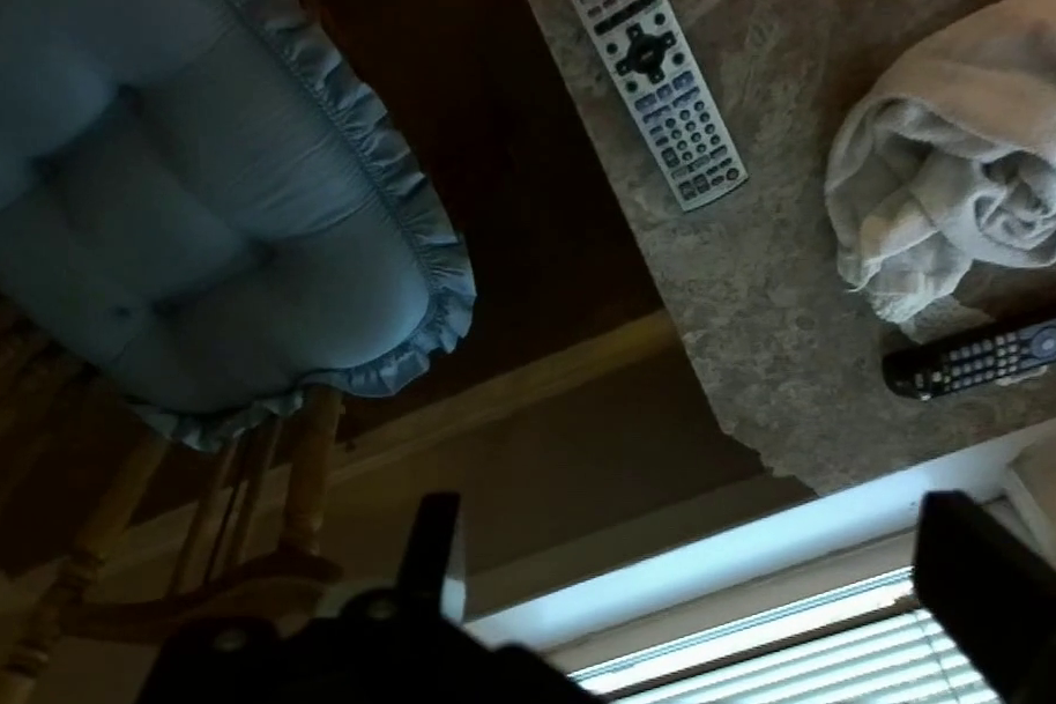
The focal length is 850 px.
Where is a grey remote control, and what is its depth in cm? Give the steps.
Pixel: (666, 103)
Opposite edges: (624, 103), (698, 66)
Span in the image = √((698 - 624)² + (103 - 66)²) = 83 px
Real span ≈ 5.0 cm
Depth = focal length · real span / span in the image = 850 · 5.0 / 83 = 51.2 cm
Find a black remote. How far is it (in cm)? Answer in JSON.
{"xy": [1028, 335], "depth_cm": 65.6}
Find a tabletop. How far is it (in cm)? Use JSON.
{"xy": [785, 370], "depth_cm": 70.3}
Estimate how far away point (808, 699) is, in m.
0.853
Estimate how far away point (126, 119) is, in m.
0.693
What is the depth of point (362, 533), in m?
1.288
